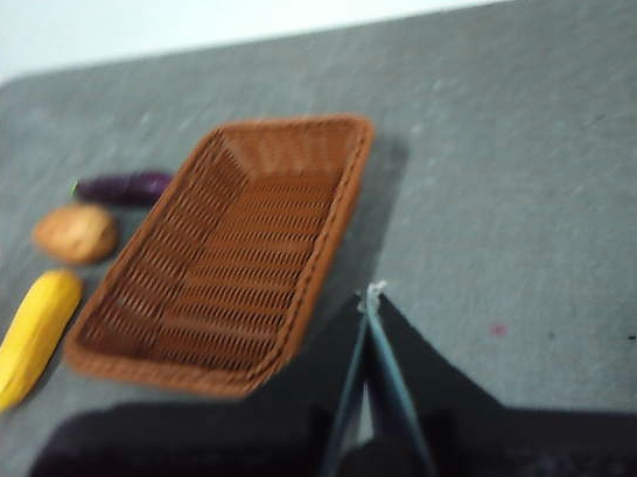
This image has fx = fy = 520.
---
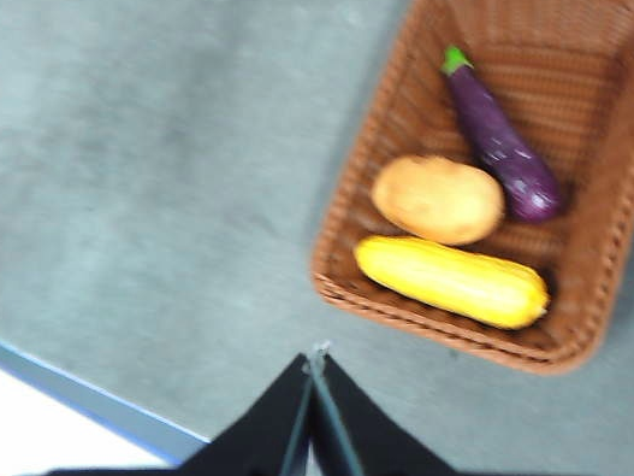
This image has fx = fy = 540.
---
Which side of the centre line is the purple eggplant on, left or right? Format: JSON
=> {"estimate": "right"}
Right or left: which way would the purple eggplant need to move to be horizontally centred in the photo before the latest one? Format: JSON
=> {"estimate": "right"}
